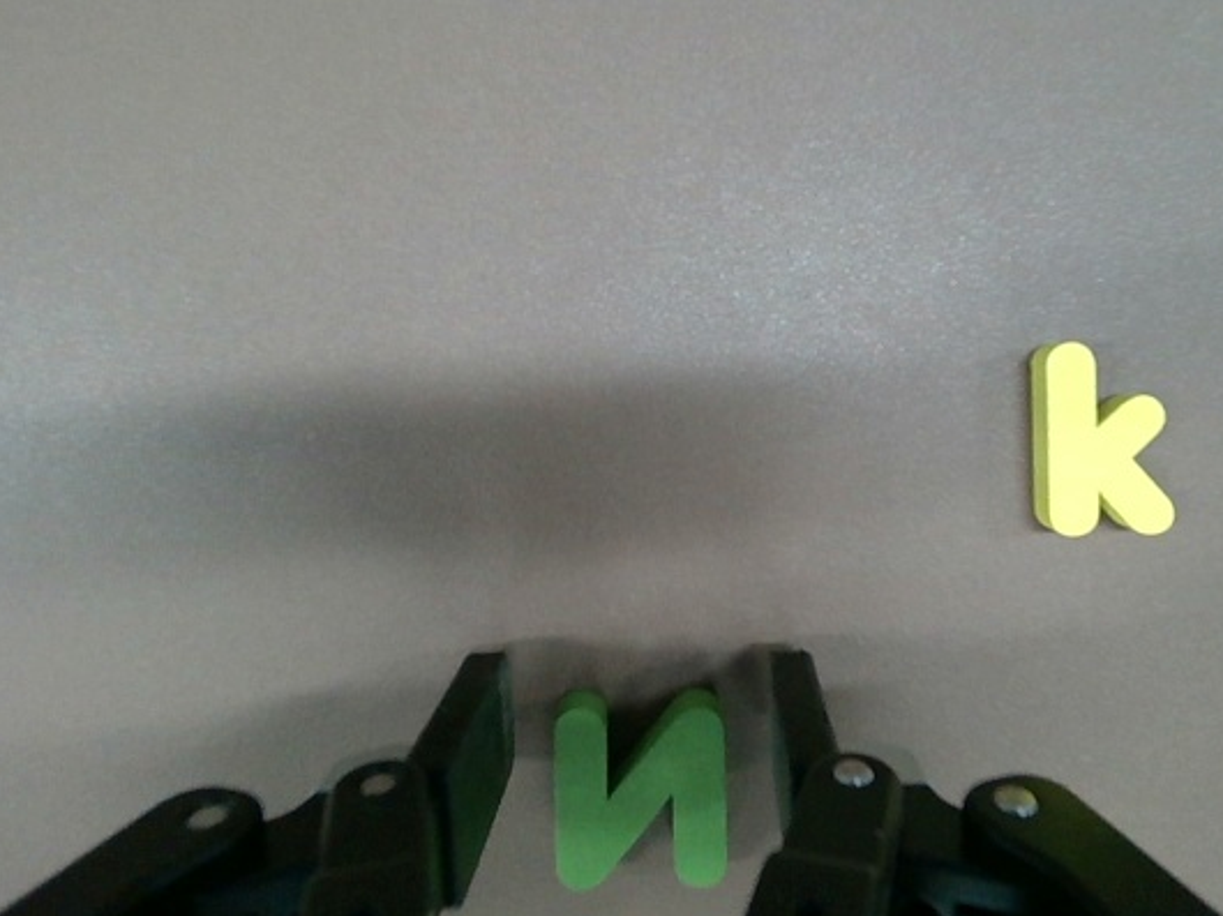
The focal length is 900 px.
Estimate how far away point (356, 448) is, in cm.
15.6
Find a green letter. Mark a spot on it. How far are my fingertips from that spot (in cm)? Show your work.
Where the fingertips would meet: pixel (637, 695), depth ≈ 16.4 cm
Green letter: pixel (674, 769), depth ≈ 14.5 cm
Ahead = object depth - fingertip depth = 14.5 - 16.4 = -1.9 cm
Right of the fingertips ≈ 0.7 cm
Down from the fingertips ≈ 0.5 cm
Total distance = √(ahead² + right² + down²) = √((-1.9)² + 0.7² + 0.5²) = 2.1 cm
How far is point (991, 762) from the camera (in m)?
0.160
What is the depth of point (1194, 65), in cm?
15.9
